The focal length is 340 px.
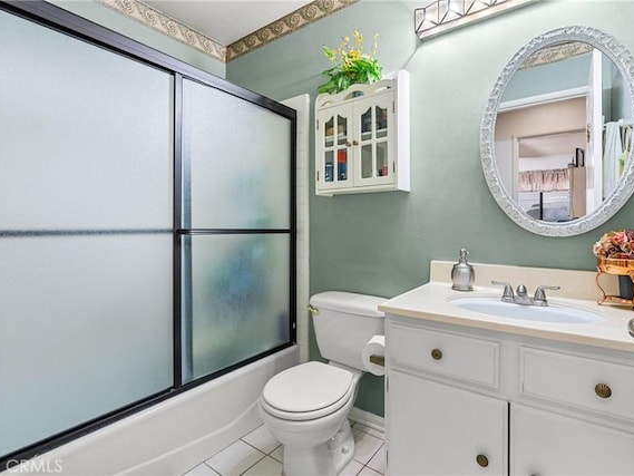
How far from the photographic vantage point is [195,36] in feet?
7.72

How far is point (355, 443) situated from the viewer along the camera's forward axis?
1751mm

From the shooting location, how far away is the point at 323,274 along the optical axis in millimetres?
2074

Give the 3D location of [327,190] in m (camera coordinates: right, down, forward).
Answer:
(0.06, -0.26, 1.84)

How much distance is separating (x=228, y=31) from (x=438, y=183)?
6.01 feet

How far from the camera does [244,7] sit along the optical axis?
210 centimetres

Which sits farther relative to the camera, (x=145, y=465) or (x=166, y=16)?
(x=166, y=16)

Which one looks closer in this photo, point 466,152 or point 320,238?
point 466,152

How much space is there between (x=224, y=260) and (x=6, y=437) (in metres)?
0.99

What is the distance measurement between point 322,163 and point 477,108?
81cm

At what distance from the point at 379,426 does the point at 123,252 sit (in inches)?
60.9

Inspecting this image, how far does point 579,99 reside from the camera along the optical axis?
49.4 inches

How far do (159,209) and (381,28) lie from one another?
1472mm

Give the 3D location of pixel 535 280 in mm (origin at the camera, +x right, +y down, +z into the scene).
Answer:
(890, 173, 1347)

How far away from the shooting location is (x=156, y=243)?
1.49m

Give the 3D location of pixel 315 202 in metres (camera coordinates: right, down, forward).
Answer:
(-0.01, -0.22, 2.11)

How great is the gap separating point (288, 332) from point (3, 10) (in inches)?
74.2

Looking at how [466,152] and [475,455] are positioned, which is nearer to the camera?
[475,455]

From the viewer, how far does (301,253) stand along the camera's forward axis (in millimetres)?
2182

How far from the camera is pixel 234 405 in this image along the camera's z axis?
1.77m

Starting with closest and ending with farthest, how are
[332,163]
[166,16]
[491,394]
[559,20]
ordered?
[491,394]
[559,20]
[332,163]
[166,16]

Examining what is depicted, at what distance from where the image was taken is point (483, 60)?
1.47 metres

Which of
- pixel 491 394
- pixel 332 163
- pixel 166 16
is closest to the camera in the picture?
pixel 491 394
